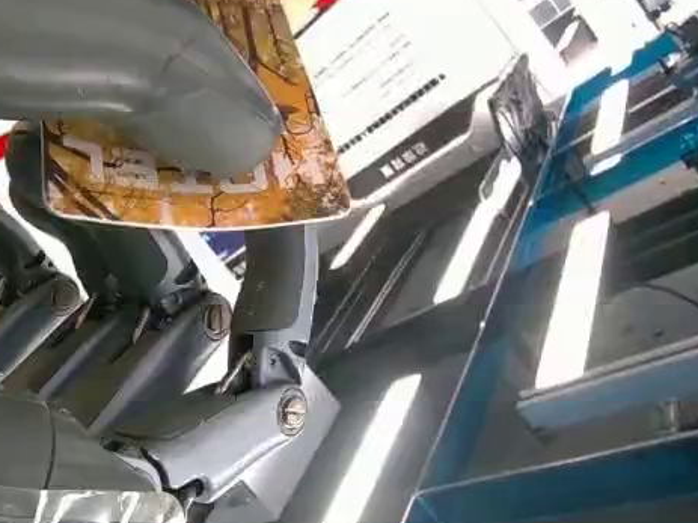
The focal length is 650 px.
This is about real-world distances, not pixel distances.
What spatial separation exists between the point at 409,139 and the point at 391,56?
82.6 cm

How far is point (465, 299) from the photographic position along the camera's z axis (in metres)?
4.16

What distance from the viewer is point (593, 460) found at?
2.16m

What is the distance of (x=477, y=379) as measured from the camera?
291.8 centimetres

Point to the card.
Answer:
[241,204]

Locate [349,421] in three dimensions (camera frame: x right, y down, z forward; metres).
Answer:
(-0.011, 0.904, 3.720)

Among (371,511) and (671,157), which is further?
(671,157)

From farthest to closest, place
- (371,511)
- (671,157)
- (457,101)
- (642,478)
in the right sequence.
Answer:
(457,101) → (671,157) → (371,511) → (642,478)

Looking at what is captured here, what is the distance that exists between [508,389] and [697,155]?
6.190ft

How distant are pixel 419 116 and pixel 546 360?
424.8 cm

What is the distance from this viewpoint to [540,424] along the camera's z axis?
262.9 cm

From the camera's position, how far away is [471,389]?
2.86 m

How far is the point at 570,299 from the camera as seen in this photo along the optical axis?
3.07 m

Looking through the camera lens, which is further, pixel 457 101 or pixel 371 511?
pixel 457 101

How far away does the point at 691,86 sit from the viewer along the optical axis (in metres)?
3.98

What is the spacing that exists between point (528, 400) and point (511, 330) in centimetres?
68.7

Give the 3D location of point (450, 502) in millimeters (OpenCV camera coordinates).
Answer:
(350, 858, 2383)

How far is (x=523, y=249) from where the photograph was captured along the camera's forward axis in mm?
3764
